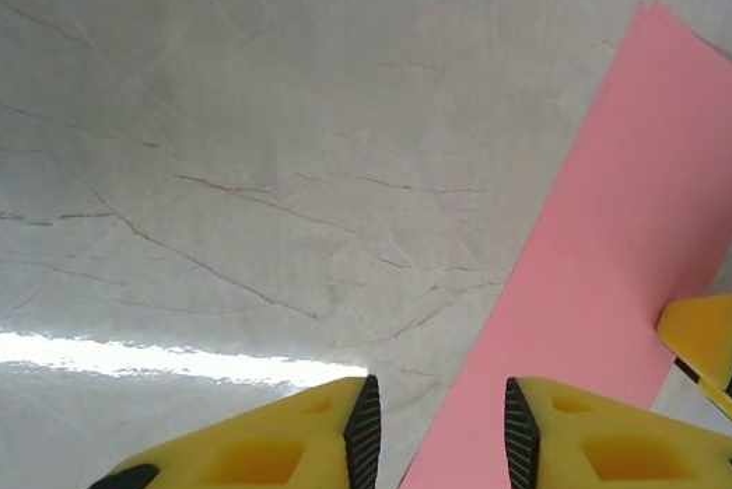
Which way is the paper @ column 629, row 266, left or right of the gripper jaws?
right
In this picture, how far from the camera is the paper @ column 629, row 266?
221 mm
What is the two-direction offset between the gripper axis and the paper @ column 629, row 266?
right 77 mm, then down 50 mm
